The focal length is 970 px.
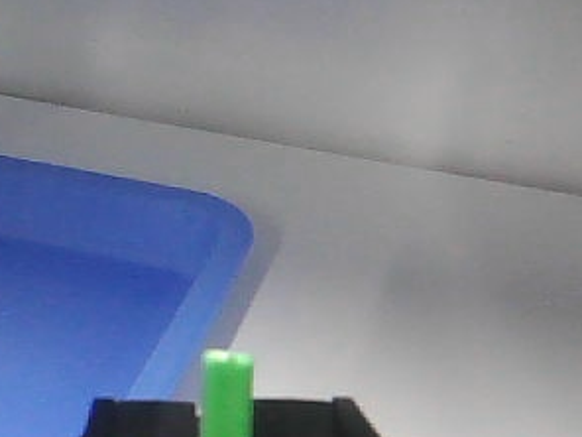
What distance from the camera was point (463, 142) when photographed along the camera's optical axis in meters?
0.54

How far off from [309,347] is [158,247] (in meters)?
0.08

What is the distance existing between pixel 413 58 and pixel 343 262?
0.14 meters

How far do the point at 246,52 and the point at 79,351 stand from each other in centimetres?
23.8

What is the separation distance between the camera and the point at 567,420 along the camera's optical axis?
1.211ft

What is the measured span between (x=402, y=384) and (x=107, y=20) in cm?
30.0

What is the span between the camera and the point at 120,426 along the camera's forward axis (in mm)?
108

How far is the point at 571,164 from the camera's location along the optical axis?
0.53m

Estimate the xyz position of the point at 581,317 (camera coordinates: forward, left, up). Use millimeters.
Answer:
(428, -124, -43)

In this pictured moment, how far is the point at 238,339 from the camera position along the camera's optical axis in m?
0.39

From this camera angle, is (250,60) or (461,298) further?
(250,60)

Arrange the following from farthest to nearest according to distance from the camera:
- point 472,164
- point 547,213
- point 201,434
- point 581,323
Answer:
point 472,164
point 547,213
point 581,323
point 201,434

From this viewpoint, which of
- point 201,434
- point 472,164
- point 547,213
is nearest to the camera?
point 201,434

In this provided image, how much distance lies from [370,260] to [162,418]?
348 mm

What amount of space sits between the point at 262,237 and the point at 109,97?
0.18 m

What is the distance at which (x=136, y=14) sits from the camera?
1.827 ft

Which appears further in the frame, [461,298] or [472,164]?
[472,164]

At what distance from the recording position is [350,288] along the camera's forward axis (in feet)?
1.42

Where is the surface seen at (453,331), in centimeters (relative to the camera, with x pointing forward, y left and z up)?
(41.1, -6.7, -4.7)

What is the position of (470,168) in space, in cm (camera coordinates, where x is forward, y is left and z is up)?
(54.8, -9.9, 2.8)

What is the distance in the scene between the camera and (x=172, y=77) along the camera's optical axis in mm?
571

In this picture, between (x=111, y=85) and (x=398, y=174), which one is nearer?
(x=398, y=174)

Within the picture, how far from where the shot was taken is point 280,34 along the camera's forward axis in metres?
0.54
